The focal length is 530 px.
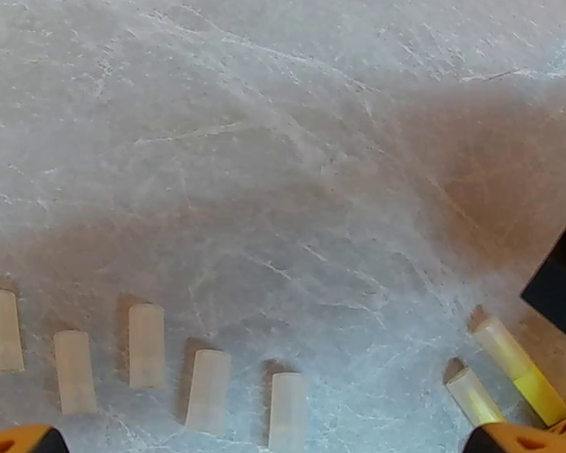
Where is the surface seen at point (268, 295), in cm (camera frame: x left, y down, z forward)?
(0.7, 3.2, 24.8)

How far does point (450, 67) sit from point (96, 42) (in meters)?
0.23

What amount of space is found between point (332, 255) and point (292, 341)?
4.8 cm

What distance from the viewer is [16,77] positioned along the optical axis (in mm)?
263

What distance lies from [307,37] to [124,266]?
0.603 feet

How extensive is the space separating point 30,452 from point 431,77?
321 millimetres

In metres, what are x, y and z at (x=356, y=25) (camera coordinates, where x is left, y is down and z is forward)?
(-0.051, -0.134, 0.334)

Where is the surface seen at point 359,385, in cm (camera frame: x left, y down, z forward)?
(-3.6, 7.5, 23.9)

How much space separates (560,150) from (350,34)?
0.17 metres

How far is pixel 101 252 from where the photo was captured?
0.778 feet

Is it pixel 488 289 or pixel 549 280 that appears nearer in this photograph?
pixel 549 280

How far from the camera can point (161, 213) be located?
251 millimetres

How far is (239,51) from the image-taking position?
303 mm

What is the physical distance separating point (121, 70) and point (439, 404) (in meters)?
0.25

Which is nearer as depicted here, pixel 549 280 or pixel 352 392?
pixel 549 280

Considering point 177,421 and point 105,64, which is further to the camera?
point 105,64

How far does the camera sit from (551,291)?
18.0 centimetres

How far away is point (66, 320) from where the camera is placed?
0.22m

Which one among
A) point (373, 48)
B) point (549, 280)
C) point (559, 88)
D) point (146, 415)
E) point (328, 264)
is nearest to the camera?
point (549, 280)

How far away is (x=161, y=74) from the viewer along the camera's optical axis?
0.28 meters

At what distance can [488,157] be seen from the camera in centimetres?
31.2

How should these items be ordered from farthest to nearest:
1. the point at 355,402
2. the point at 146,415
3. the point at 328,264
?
the point at 328,264 → the point at 355,402 → the point at 146,415

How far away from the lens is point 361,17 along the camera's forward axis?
0.34 m
